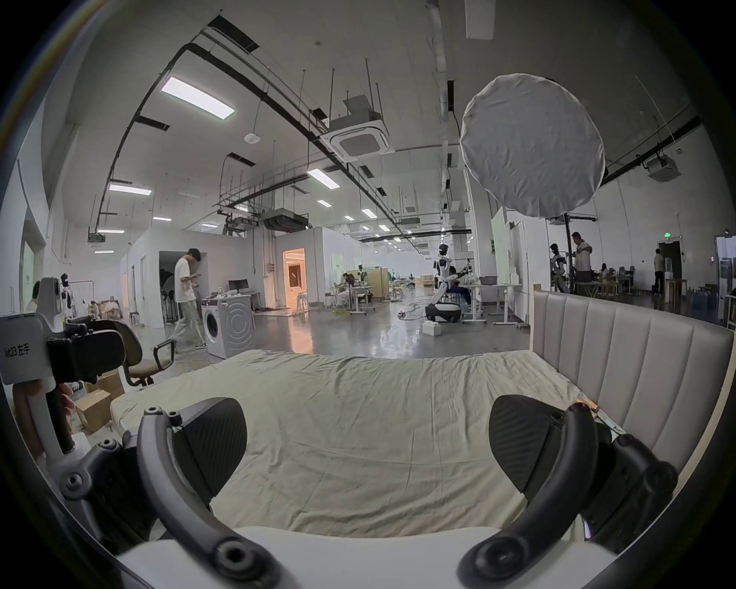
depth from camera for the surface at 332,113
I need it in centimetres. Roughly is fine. The camera is 414 centimetres from the surface at 332,113.
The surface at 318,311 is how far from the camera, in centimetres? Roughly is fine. Depth: 678 centimetres.
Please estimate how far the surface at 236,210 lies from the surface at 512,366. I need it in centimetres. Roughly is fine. About 790 centimetres apart.
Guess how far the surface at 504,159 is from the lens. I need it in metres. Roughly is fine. I'd estimate 0.89 metres.
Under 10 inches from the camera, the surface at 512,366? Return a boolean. False
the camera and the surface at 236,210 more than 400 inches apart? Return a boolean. False
